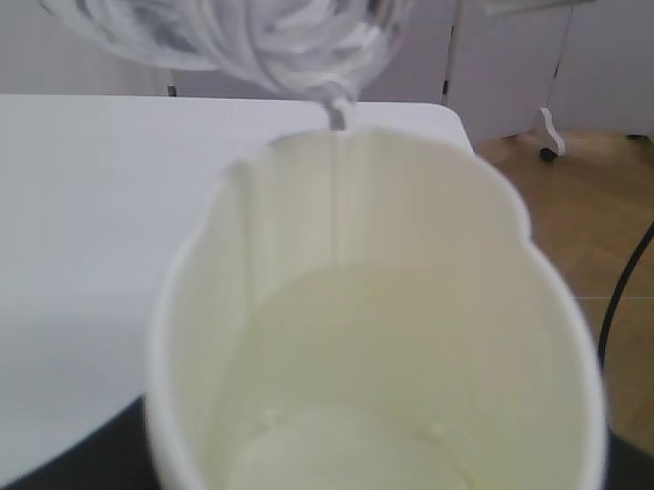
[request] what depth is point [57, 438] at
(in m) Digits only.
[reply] 0.26
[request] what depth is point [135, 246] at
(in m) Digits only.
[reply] 0.36
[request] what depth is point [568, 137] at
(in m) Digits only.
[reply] 1.99
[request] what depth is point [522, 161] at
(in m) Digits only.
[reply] 1.88
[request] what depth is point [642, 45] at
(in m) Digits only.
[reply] 1.77
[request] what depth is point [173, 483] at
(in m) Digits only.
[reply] 0.08
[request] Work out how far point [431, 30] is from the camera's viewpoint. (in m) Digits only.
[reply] 1.59
